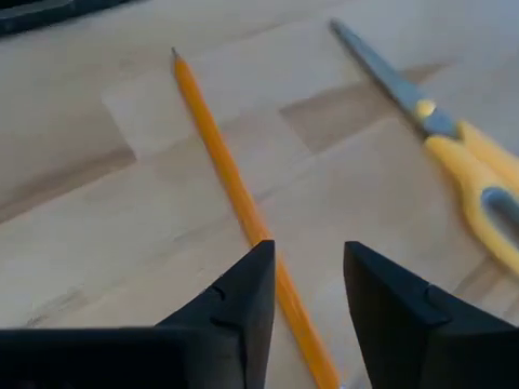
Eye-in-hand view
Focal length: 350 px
TCP to the orange pencil located at column 220, row 162 along tool axis: 54 millimeters
Tool tip up/down in camera frame to the orange pencil located at column 220, row 162: Up
the orange pencil located at column 220, row 162 left or right of hand: Left
